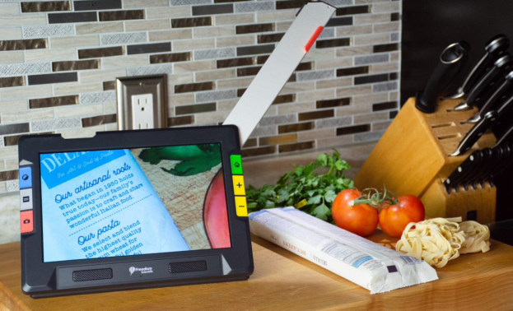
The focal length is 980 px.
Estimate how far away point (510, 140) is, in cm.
142.5
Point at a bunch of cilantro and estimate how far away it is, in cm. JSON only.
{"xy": [305, 187], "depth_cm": 143.8}
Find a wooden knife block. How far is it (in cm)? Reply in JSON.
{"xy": [427, 160], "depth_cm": 143.4}
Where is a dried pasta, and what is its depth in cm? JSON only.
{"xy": [443, 239], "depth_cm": 120.9}
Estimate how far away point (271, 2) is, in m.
1.546
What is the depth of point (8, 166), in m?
1.391
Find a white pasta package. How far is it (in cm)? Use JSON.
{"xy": [340, 250], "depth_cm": 117.8}
